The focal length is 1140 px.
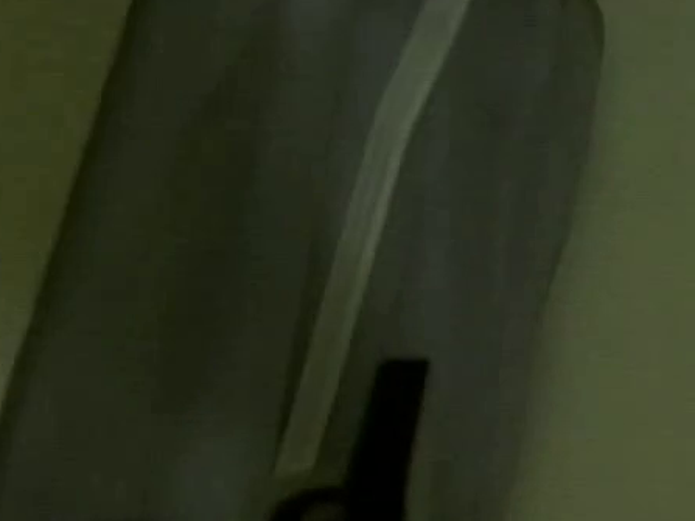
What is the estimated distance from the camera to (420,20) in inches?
28.67

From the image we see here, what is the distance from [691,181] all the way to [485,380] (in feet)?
0.851

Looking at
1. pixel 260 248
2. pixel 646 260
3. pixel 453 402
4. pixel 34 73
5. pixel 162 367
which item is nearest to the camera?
pixel 34 73

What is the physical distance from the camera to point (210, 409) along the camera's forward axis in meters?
0.536

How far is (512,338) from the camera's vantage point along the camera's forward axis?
813mm

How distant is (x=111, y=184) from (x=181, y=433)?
0.395 ft

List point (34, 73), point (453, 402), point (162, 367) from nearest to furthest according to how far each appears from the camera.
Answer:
point (34, 73), point (162, 367), point (453, 402)

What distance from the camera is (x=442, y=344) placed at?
0.738m

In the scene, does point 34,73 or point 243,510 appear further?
point 243,510

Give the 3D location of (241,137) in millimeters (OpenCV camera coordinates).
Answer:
(-48, -58, 554)

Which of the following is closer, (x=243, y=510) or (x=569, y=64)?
(x=243, y=510)

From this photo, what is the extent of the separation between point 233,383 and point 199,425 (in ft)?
0.120

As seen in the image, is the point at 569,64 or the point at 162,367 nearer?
the point at 162,367

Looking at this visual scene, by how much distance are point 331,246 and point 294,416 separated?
0.098m

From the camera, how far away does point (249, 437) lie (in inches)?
22.46

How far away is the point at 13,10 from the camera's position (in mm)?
405

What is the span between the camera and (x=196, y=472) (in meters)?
0.524

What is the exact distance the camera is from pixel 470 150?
764mm

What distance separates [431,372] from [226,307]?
8.61 inches

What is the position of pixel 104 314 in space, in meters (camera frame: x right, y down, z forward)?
(-0.089, 0.021, 0.449)

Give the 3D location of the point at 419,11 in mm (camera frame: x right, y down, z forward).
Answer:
(46, -158, 726)

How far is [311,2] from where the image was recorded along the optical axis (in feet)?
2.002

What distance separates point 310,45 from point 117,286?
0.209 metres
